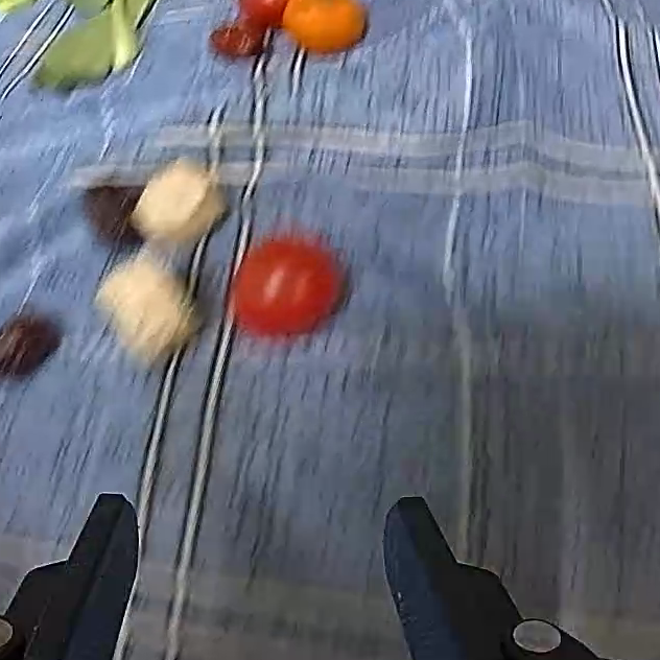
For someone standing opposite the camera and facing it, is the red tomato at column 286, row 285 to their right or left of the dark fruit at column 25, row 342?
=> Left.
Suppose each object is pasted where the other one was. Is the red tomato at column 286, row 285 now to the left or right of the dark fruit at column 25, row 342?
=> Left.
